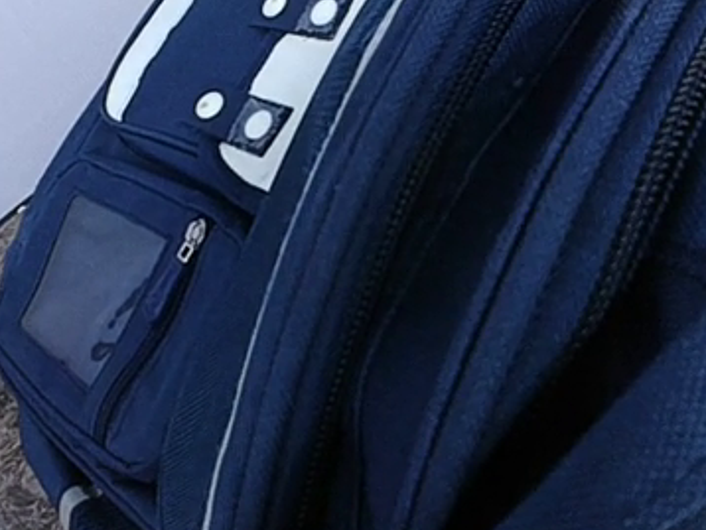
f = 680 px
**At what distance from the camera does the spot at x=353, y=127 appear? Give it in inches. No need to be exact. Number only.**
4

**Which of the spot at x=50, y=95 and the spot at x=634, y=40 is at the front, depth-wise?**
spot at x=634, y=40

**Determine whether the student bag at x=572, y=229 or the spot at x=673, y=483 is closer to the camera.**
spot at x=673, y=483

